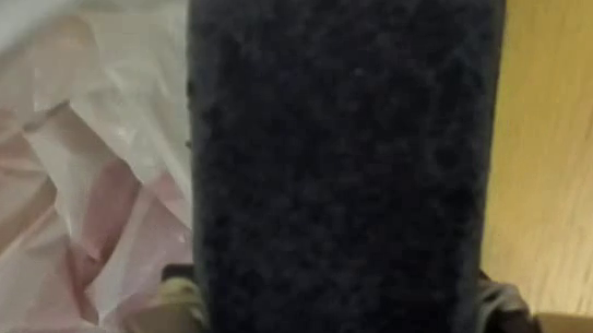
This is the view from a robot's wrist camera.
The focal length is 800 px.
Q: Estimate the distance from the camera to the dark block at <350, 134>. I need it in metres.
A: 0.134 metres
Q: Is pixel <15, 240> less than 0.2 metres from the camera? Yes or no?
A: no
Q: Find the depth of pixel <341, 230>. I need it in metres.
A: 0.138 metres
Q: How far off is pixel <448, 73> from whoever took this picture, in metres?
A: 0.132 metres
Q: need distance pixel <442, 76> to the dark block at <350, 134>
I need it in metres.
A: 0.017 metres
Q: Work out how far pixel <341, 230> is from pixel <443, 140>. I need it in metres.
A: 0.022 metres
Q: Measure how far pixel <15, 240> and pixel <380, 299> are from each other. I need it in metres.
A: 0.221 metres
